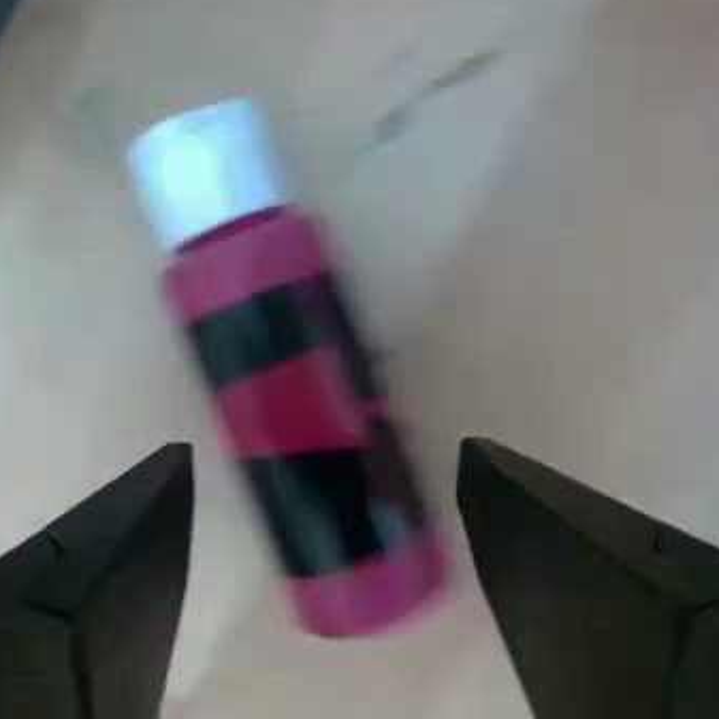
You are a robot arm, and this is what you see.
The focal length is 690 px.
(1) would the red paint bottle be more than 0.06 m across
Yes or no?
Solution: No
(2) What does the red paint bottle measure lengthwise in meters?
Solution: 0.108 m
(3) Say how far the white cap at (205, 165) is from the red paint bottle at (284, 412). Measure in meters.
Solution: 0.050 m
